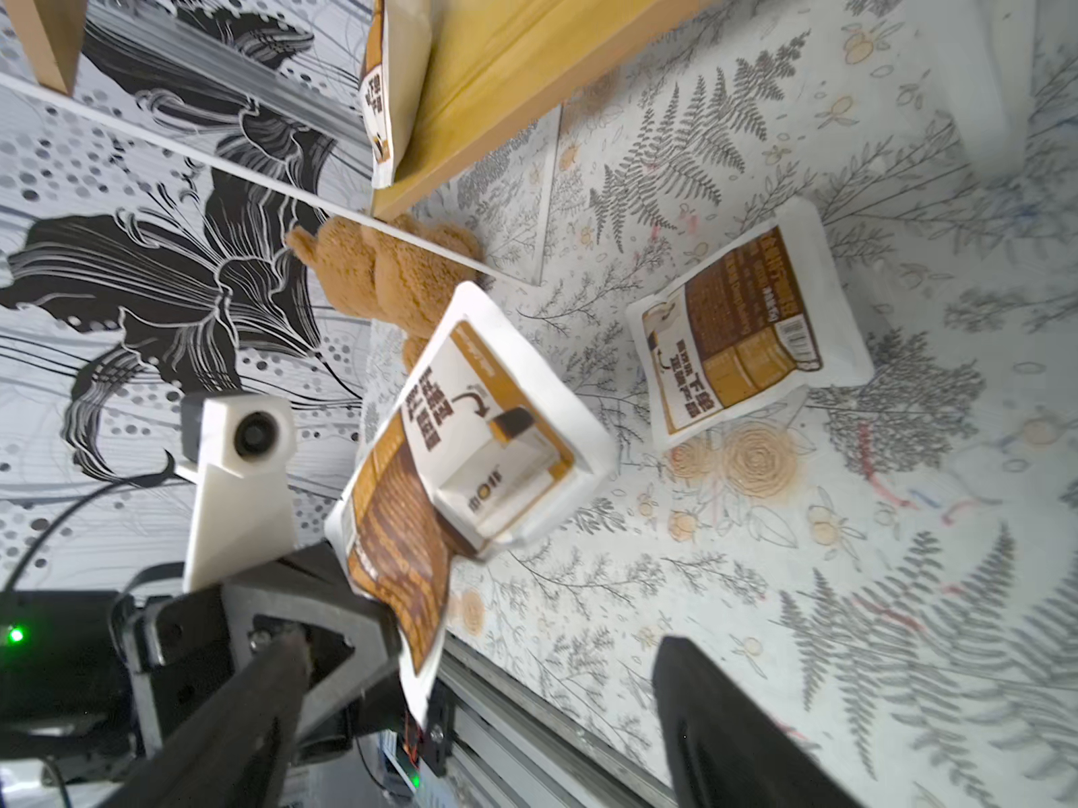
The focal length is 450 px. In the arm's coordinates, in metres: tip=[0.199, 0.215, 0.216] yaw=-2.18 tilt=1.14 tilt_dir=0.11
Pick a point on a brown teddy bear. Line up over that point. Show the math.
Brown teddy bear: pixel (388, 281)
Going straight down, the gripper lands at: (847, 605)
Gap right in the picture ≈ -0.298 m
Gap up in the picture ≈ 0.263 m
Picture right, in the arm's axes = (cos(yaw), sin(yaw)) = (cos(-2.18), sin(-2.18)) = (-0.572, -0.820)
Picture up, in the arm's axes = (-sin(yaw), cos(yaw)) = (0.820, -0.572)
Move = gap right × picture right + gap up × picture up = -0.298 × (-0.572, -0.820) + 0.263 × (0.820, -0.572) = (0.386, 0.094) m
Goal = tip + move = (0.199, 0.215) + (0.386, 0.094) = (0.585, 0.309) m
Length of the move = √(0.386² + 0.094²) = 0.397 m
Already lined up (within 0.02 m)? 0.397 ≥ 0.02, so no
